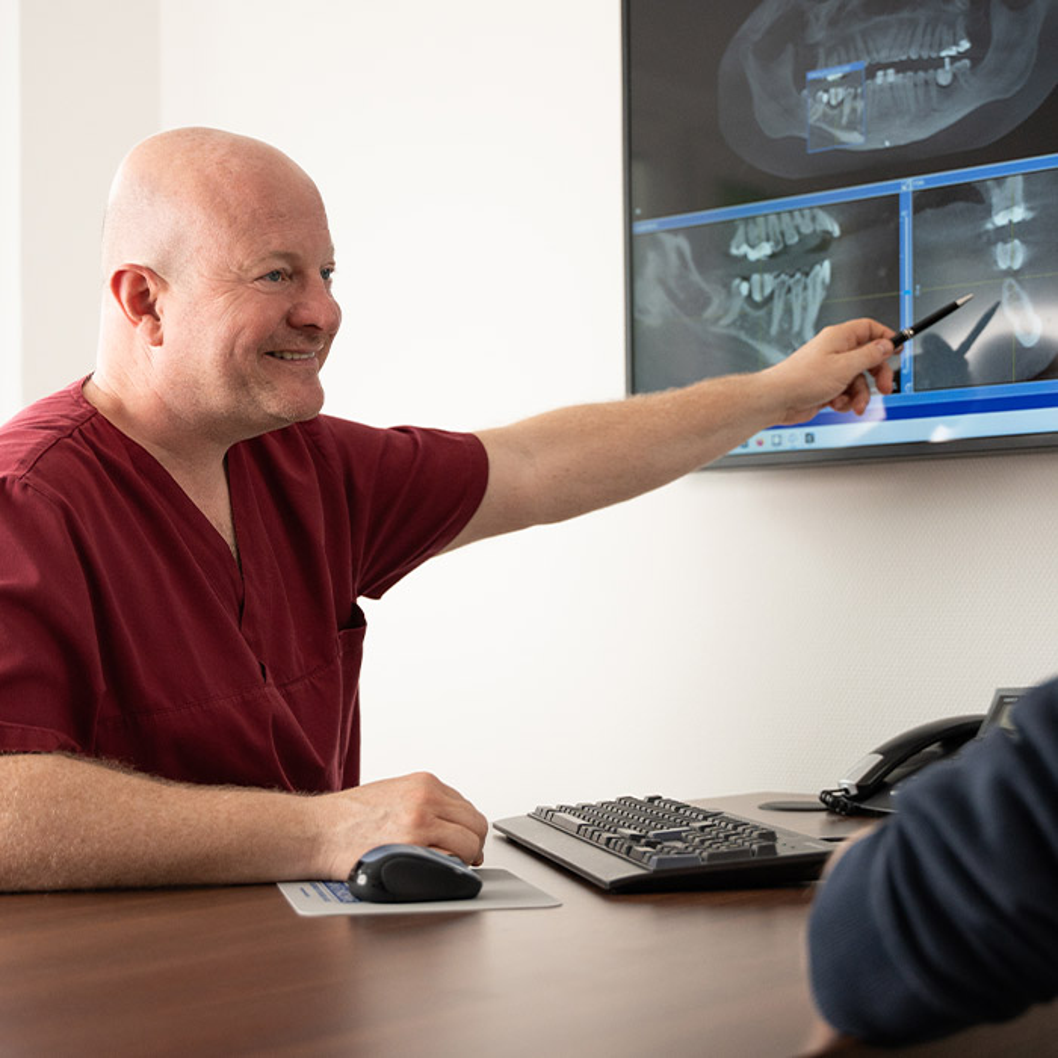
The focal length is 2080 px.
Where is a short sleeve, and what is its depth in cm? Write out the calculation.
Pixel: (405, 494)
Edge pixels: (369, 596), (430, 430)
Apparent span = √((430 − 369)² + (596 − 430)²) = 177 px
Actual span ≈ 17.9 cm
Depth = focal length × actual span / apparent span = 2080 × 17.9 / 177 = 210.4 cm
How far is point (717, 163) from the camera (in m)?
2.23
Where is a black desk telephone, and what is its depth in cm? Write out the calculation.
Pixel: (910, 757)
Edge pixels: (827, 807), (1025, 688)
Apparent span = √((1025 − 827)² + (807 − 688)²) = 231 px
Actual span ≈ 20.9 cm
Depth = focal length × actual span / apparent span = 2080 × 20.9 / 231 = 188.2 cm
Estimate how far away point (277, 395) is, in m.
1.92
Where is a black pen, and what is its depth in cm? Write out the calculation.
Pixel: (928, 321)
Edge pixels: (892, 342), (972, 295)
Apparent span = √((972 − 892)² + (342 − 295)²) = 93 px
Actual span ≈ 9.2 cm
Depth = focal length × actual span / apparent span = 2080 × 9.2 / 93 = 205.8 cm
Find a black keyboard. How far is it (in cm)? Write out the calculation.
Pixel: (665, 845)
Edge pixels: (493, 824), (825, 860)
Apparent span = √((825 − 493)² + (860 − 824)²) = 334 px
Actual span ≈ 25.3 cm
Depth = focal length × actual span / apparent span = 2080 × 25.3 / 334 = 157.6 cm
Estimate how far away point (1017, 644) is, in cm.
203.0
